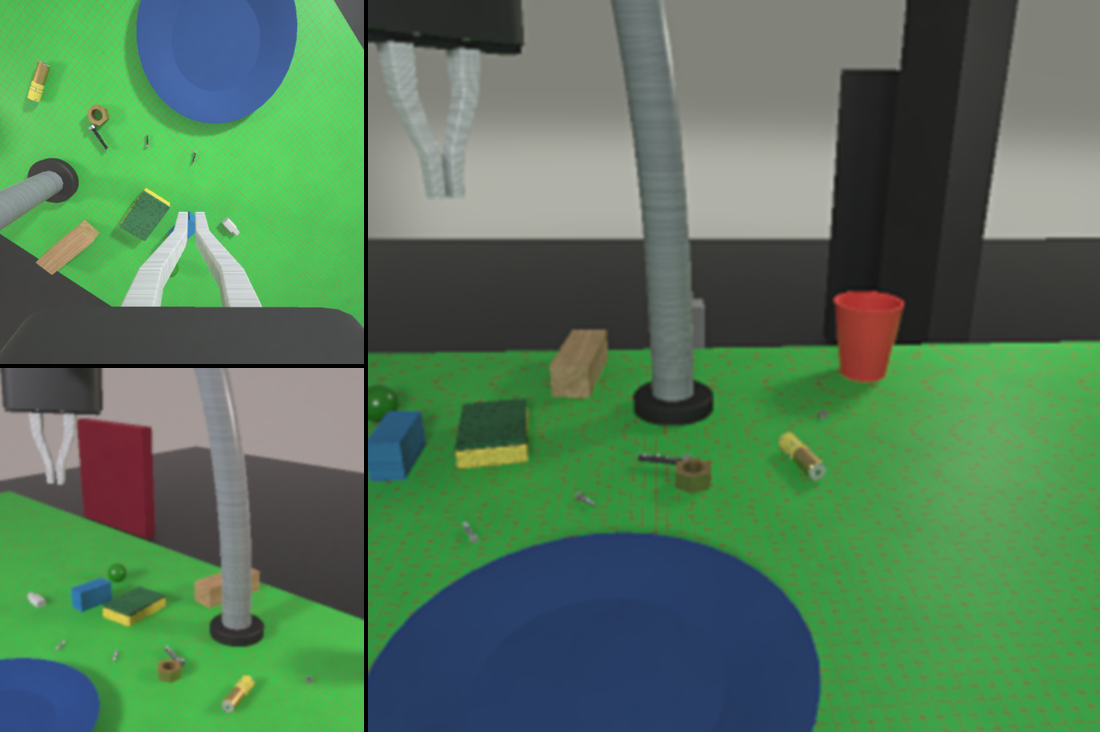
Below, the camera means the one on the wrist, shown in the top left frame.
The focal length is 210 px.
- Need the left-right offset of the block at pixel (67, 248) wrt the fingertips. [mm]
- Left by 259 mm
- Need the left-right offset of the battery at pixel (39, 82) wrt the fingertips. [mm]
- Left by 262 mm
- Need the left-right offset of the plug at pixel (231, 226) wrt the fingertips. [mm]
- Right by 88 mm
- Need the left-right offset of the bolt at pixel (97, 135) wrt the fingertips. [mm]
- Left by 177 mm
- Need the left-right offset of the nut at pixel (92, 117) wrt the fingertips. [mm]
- Left by 182 mm
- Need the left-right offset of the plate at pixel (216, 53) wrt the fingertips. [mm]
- Right by 43 mm
